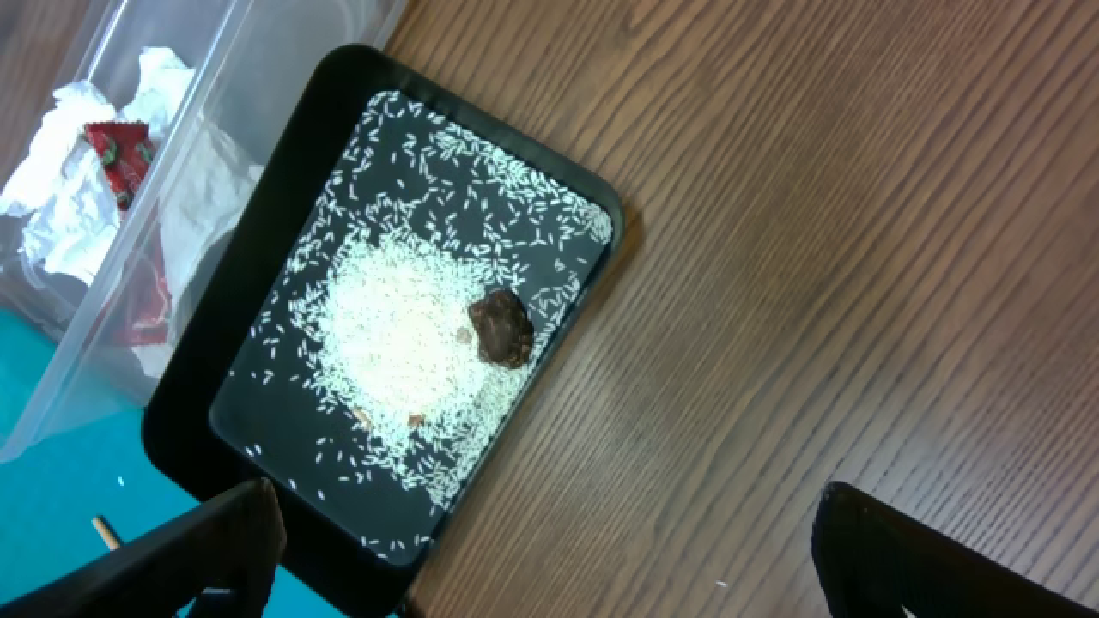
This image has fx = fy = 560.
the brown scrap overall length (cm):
4.4
breadth of the brown scrap (cm):
3.1
viewer distance to the brown scrap (cm):
30.3
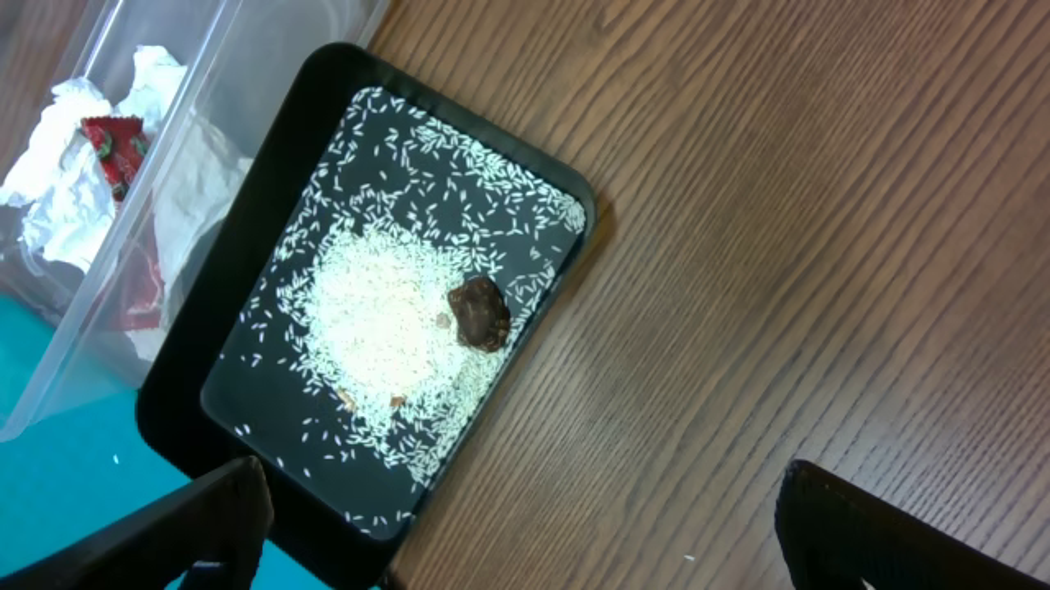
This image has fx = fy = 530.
viewer distance to the brown scrap (cm):
30.3
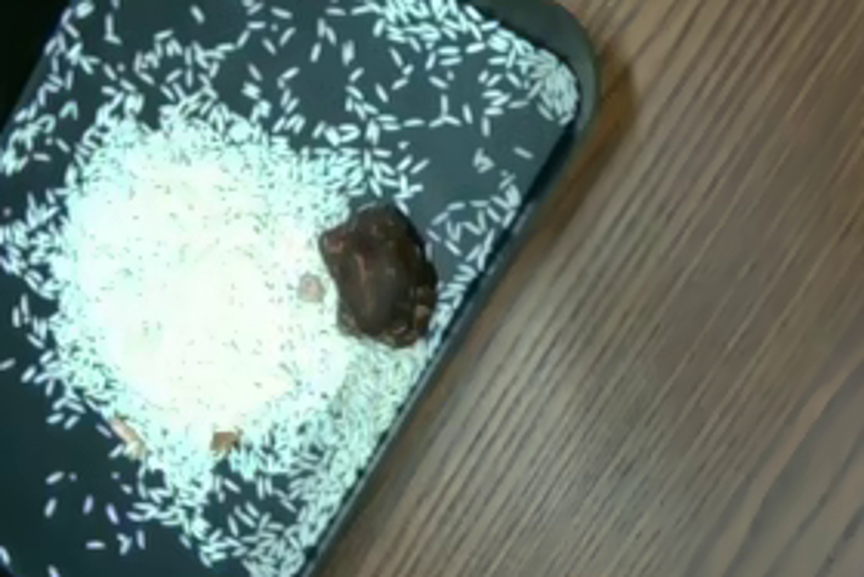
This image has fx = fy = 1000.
viewer distance to the brown scrap (cm):
30.3
